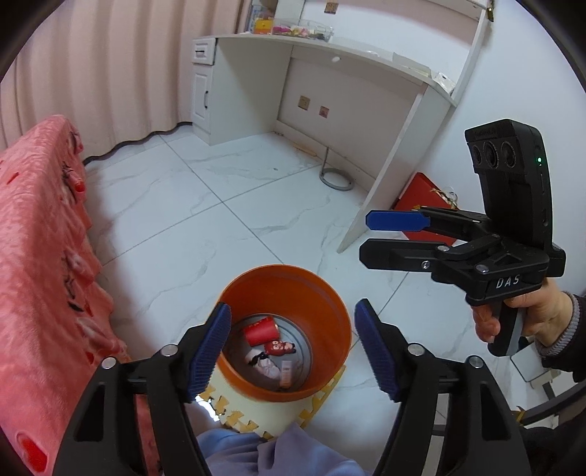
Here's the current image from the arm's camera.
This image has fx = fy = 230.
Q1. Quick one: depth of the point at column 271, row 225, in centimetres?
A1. 94.8 cm

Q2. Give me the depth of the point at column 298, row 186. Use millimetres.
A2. 1151 mm

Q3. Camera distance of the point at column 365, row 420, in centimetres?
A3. 52.6 cm

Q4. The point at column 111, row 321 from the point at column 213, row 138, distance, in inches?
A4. 46.7 in

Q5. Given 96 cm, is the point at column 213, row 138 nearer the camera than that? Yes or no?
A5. no

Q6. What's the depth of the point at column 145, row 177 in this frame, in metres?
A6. 0.987 m

